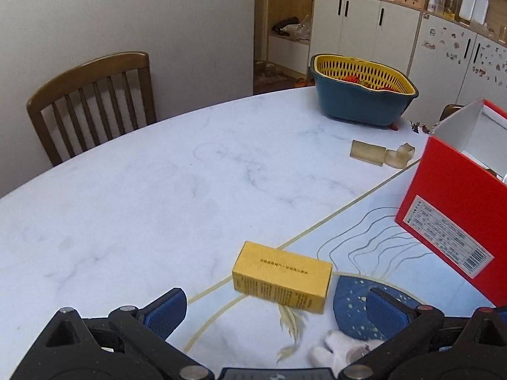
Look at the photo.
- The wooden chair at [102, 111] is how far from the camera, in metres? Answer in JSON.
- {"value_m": 0.799}
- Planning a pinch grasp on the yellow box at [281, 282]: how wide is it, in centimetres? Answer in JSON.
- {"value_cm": 4.1}
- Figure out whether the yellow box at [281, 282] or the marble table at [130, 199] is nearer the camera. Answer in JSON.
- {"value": "yellow box"}
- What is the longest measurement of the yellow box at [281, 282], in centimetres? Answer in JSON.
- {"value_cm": 7.0}
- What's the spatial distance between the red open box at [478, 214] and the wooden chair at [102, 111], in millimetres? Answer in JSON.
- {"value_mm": 1073}
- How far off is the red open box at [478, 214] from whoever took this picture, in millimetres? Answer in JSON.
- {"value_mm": 201}
